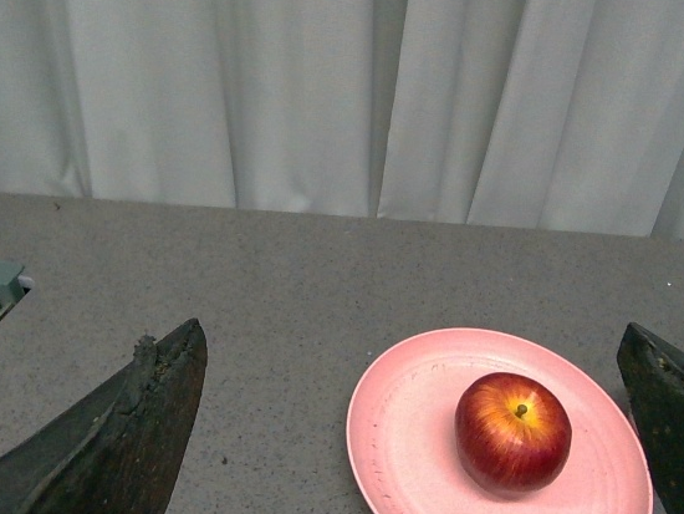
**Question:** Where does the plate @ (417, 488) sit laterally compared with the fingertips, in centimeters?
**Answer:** Right 3.0 cm

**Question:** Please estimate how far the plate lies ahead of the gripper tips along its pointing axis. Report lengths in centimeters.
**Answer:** Around 14.7 cm

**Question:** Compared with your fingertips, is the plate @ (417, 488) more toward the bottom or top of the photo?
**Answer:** Bottom

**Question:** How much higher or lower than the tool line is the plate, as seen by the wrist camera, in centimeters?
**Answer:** Down 26.8 cm

